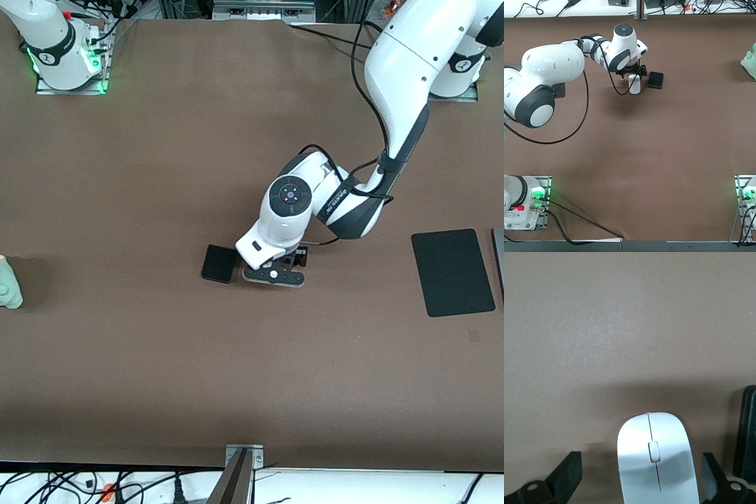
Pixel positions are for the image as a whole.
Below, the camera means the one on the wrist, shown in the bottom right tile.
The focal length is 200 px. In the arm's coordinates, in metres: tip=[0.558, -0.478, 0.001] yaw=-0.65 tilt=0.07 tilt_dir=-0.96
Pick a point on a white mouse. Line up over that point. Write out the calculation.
White mouse: at (656, 462)
Spot straight below the gripper: (642, 457)
Error right in the image ≈ 0.010 m
Error up in the image ≈ 0.000 m
Image right, in the arm's axes = (cos(yaw), sin(yaw)) = (cos(-0.65), sin(-0.65)) = (0.796, -0.605)
Image up, in the arm's axes = (-sin(yaw), cos(yaw)) = (0.605, 0.796)
Move = error right · image right + error up · image up = 0.010 · (0.796, -0.605) + 0.000 · (0.605, 0.796) = (0.008, -0.006) m
New position = tip + move = (0.558, -0.478) + (0.008, -0.006) = (0.566, -0.484) m
Distance to move = √(0.008² + (-0.006)²) = 0.010 m
Lined up before the move (within 0.02 m)? 0.010 < 0.02, so yes
